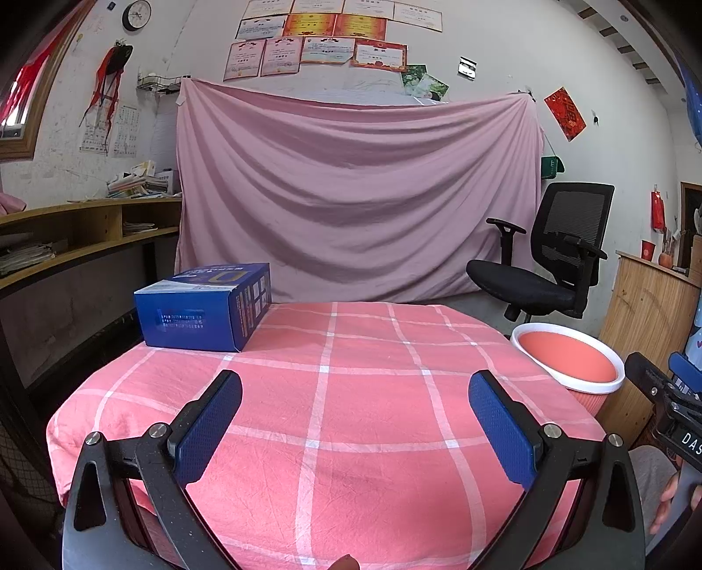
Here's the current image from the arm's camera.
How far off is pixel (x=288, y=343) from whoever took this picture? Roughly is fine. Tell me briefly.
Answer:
In camera coordinates, pixel (x=288, y=343) has a depth of 32 centimetres.
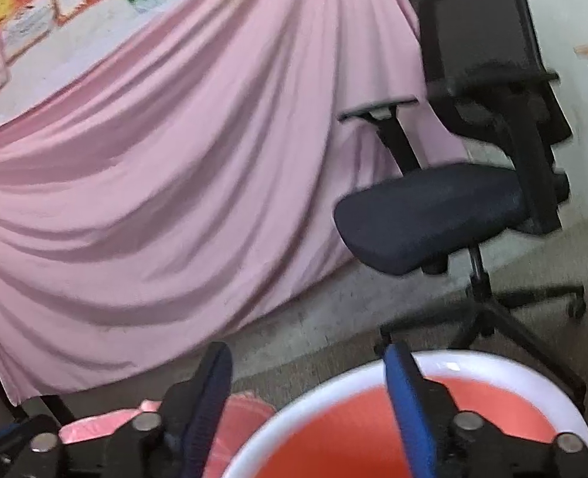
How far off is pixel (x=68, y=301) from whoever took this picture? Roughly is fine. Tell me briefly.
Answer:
In camera coordinates, pixel (x=68, y=301) has a depth of 99 centimetres.
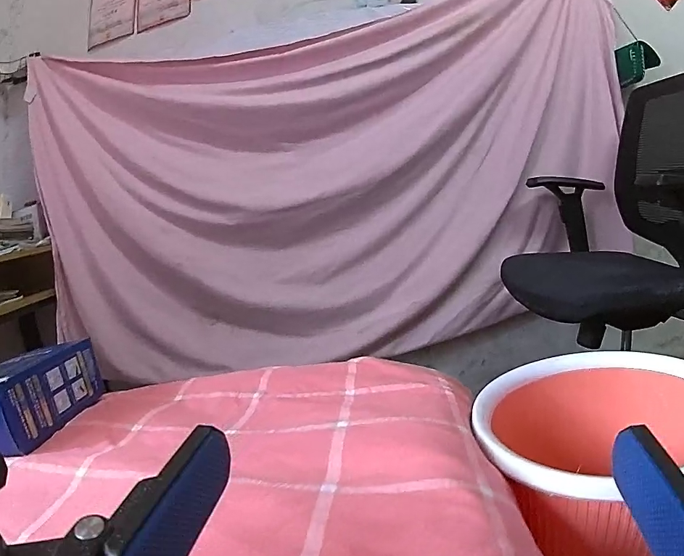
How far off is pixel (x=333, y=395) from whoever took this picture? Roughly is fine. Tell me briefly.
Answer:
In camera coordinates, pixel (x=333, y=395) has a depth of 45 centimetres.
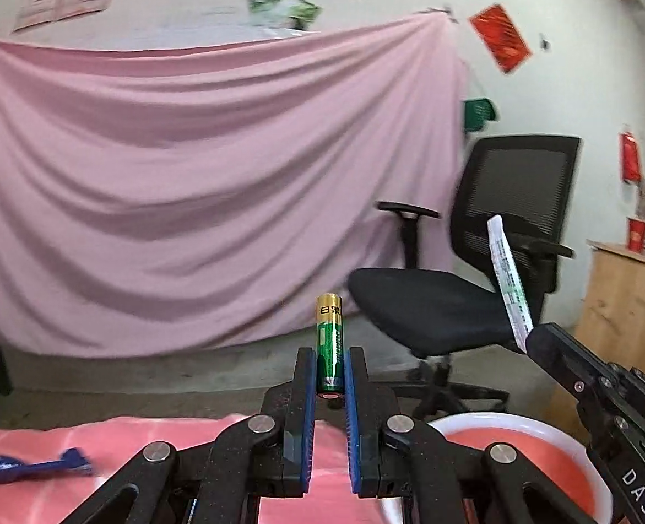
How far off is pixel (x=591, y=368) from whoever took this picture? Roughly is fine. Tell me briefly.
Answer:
In camera coordinates, pixel (x=591, y=368) has a depth of 10 centimetres.
